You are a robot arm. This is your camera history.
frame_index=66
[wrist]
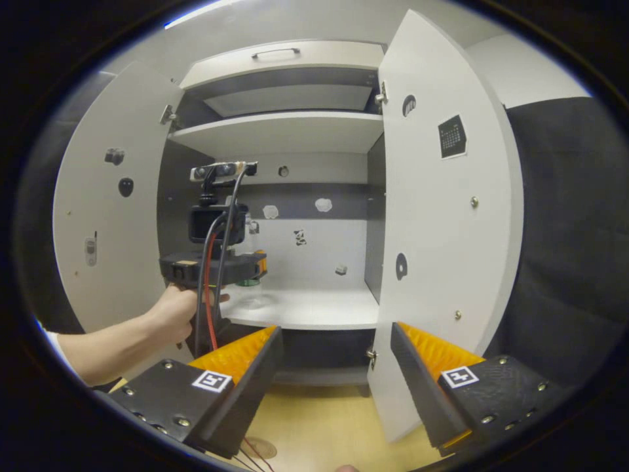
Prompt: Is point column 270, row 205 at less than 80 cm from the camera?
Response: Yep

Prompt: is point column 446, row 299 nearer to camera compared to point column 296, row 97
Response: Yep

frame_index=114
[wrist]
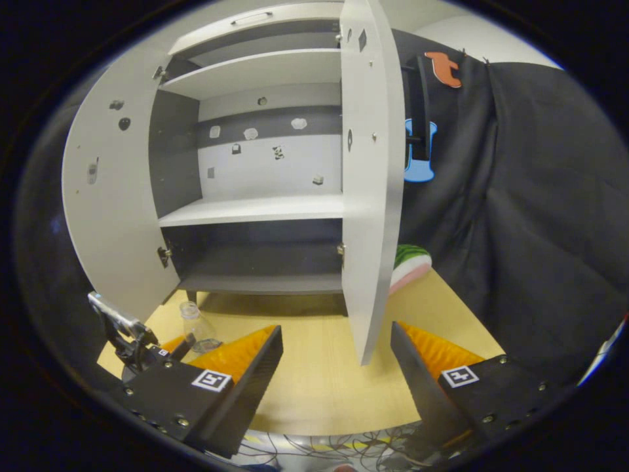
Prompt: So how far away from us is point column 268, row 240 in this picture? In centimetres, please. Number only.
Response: 78.0

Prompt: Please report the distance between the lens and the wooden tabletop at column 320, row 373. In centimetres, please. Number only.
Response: 37.3

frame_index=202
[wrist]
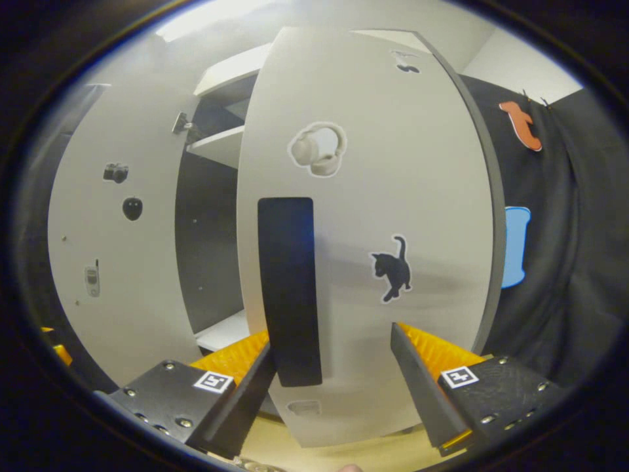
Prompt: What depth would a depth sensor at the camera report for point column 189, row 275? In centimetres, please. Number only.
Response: 36.1

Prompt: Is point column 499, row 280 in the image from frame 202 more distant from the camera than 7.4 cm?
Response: Yep

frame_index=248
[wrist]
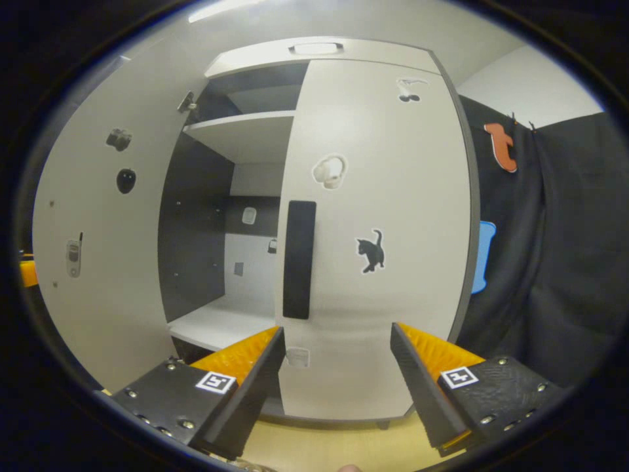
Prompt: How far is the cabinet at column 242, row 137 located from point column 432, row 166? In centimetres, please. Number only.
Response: 37.7

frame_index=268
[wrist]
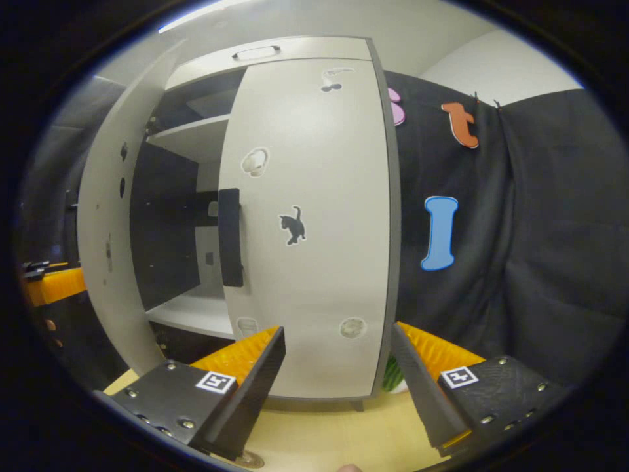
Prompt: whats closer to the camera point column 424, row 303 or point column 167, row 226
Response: point column 167, row 226

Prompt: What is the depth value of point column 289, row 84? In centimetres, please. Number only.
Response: 26.9

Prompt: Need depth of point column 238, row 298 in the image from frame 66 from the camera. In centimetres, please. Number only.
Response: 47.9

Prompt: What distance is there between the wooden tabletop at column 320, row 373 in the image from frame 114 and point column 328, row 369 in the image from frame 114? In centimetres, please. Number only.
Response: 2.3

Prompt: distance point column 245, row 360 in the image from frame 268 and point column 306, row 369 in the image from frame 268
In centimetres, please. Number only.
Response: 28.0

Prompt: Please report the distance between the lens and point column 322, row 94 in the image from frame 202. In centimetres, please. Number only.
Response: 14.5

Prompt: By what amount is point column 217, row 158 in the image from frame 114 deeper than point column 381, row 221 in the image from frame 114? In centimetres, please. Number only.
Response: 44.3

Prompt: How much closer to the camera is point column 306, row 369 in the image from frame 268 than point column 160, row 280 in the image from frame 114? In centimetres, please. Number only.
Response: 13.2

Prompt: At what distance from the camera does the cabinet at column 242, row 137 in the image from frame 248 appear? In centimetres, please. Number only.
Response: 39.2

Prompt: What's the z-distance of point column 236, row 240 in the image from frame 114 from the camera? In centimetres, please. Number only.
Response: 78.0

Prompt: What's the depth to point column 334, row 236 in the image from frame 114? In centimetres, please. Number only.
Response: 76.1

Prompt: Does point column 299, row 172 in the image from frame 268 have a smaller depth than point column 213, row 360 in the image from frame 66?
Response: Nope

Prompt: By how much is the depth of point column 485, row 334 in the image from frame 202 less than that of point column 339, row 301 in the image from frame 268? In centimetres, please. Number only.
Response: 12.3

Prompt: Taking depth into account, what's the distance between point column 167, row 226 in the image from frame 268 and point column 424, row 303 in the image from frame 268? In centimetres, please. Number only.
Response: 90.0

